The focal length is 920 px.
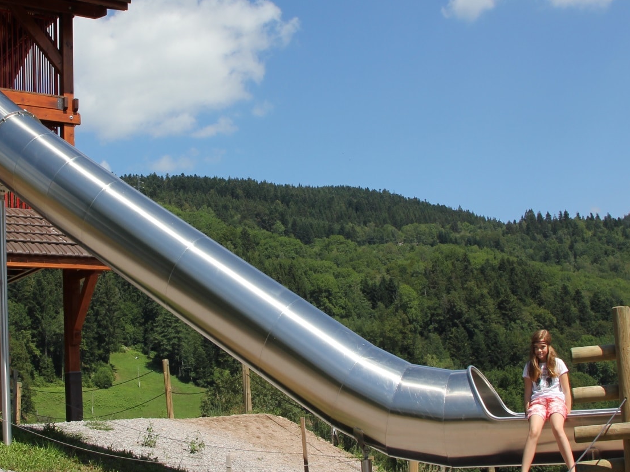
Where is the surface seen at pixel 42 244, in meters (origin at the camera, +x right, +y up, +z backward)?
(-4.45, -0.14, -14.77)

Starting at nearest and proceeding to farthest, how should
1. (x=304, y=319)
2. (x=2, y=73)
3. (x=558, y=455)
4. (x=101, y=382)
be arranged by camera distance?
1. (x=558, y=455)
2. (x=304, y=319)
3. (x=2, y=73)
4. (x=101, y=382)

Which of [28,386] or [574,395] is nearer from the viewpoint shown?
[574,395]

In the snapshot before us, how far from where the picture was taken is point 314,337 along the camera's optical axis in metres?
11.0

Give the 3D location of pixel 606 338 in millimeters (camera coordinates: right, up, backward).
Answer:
(24592, -8600, -80208)

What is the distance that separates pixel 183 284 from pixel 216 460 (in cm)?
495

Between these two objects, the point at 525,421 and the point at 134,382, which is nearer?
the point at 525,421

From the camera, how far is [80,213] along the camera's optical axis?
12.1 m

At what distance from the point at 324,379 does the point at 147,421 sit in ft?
25.5

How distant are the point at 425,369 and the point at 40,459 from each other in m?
4.99

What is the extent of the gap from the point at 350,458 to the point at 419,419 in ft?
32.5

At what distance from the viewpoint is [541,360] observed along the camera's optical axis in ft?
26.8

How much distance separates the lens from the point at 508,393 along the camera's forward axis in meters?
59.1

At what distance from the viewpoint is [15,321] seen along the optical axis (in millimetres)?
78558

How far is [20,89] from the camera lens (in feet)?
52.8

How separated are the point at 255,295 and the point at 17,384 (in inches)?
386

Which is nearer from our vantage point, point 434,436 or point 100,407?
point 434,436

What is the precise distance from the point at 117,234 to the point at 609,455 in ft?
21.0

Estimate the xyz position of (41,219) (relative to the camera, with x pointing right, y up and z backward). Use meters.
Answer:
(-4.70, 0.28, -15.50)

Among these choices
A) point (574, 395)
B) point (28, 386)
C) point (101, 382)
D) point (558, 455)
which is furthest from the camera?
point (101, 382)

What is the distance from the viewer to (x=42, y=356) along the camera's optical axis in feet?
259

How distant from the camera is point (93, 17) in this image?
17.1 meters

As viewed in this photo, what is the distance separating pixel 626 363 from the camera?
6.99m
